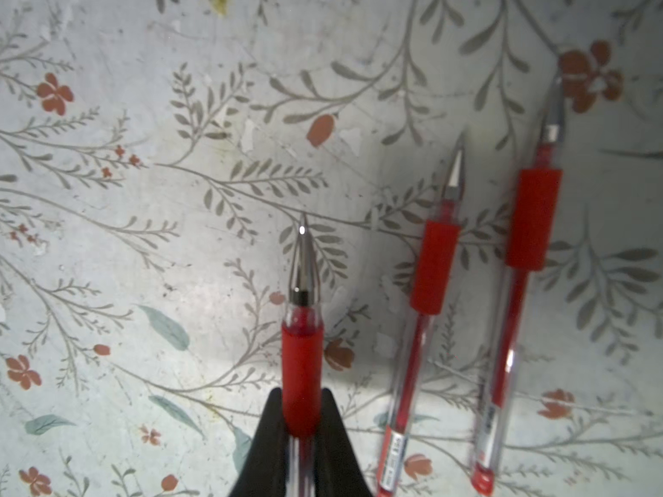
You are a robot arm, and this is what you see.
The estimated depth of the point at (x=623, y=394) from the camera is 11.5 centimetres.
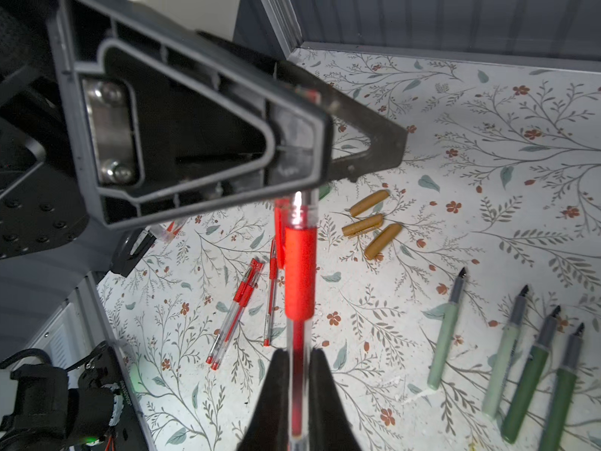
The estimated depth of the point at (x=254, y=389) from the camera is 32.2 centimetres.
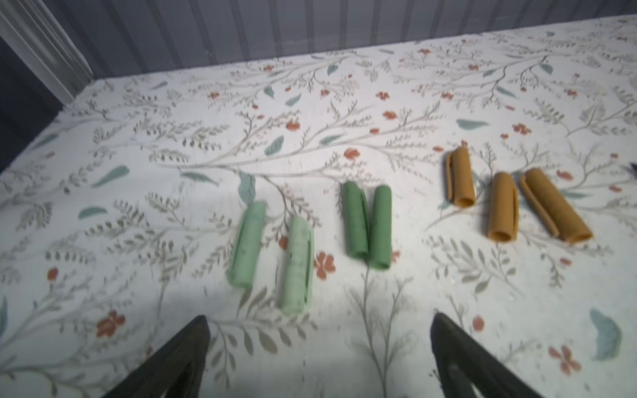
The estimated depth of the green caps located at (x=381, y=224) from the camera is 14.4 centimetres.
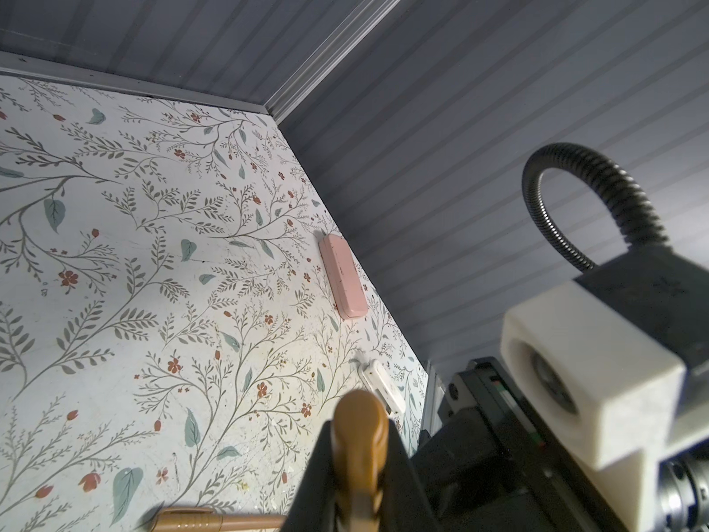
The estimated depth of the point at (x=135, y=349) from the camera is 27.3 centimetres.
